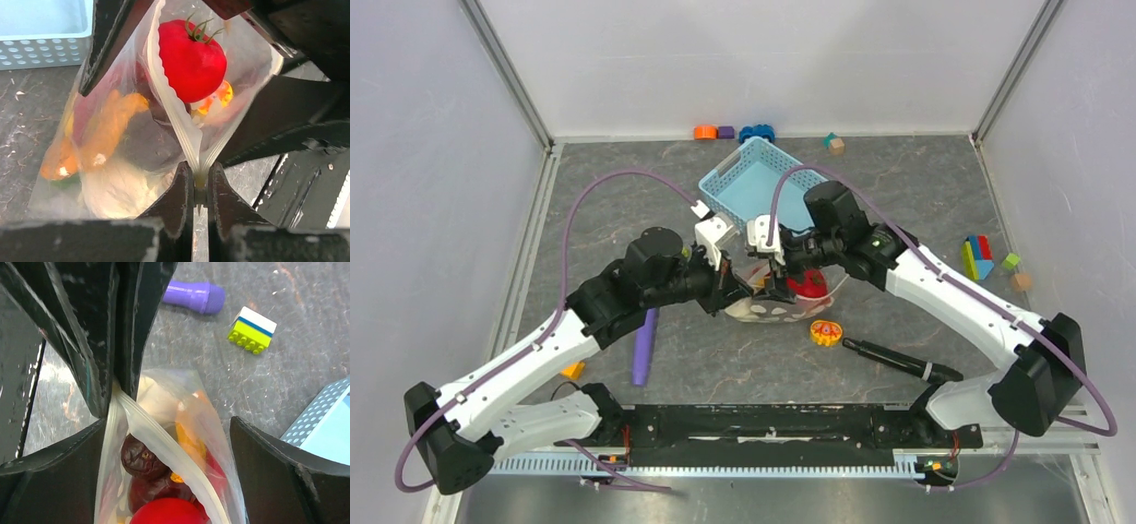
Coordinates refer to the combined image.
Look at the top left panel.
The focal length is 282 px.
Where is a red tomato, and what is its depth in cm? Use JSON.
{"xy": [191, 59], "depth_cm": 22.5}
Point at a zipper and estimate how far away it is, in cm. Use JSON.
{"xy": [176, 117], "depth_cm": 14.7}
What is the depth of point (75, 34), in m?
0.29
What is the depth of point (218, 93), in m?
0.39
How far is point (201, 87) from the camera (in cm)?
24.3
